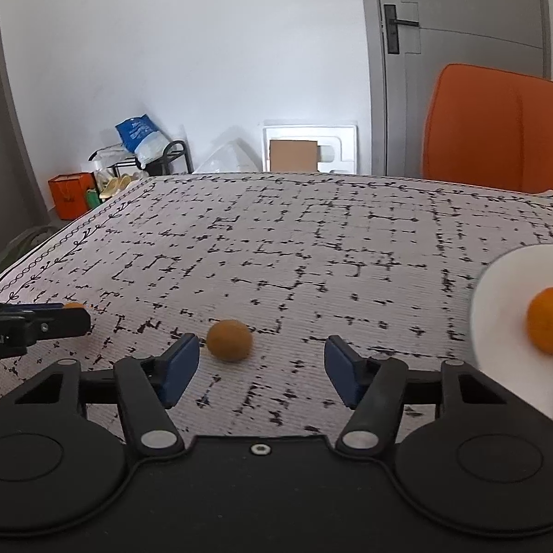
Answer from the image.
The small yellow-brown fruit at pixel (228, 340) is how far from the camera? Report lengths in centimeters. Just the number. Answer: 19.2
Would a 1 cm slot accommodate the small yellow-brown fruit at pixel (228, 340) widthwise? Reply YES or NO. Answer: NO.
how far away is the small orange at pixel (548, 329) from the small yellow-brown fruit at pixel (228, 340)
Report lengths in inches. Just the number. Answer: 7.5
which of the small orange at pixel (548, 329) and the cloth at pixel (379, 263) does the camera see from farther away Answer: cloth
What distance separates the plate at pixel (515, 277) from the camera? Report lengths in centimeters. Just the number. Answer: 17.8
